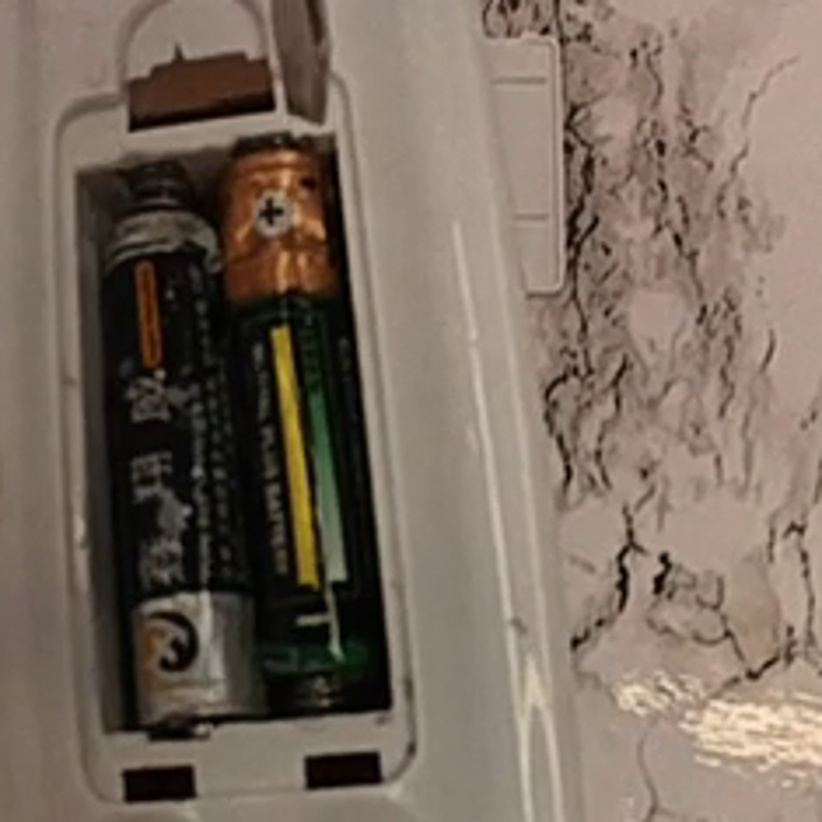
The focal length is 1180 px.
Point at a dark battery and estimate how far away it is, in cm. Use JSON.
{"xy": [169, 411], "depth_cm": 9.0}
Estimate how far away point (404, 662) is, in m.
0.085
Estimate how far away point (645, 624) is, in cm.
19.1
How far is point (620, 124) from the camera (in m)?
0.206
